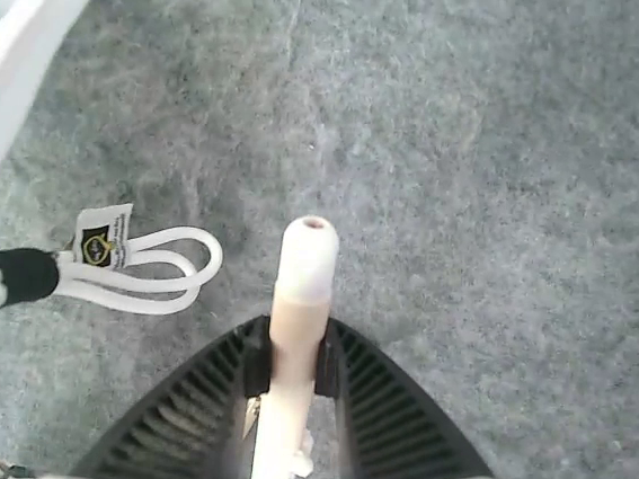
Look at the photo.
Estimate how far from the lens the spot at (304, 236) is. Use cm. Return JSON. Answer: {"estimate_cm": 11.4}
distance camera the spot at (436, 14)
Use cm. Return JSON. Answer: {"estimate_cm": 24.9}
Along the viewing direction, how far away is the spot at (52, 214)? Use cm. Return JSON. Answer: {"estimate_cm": 28.7}
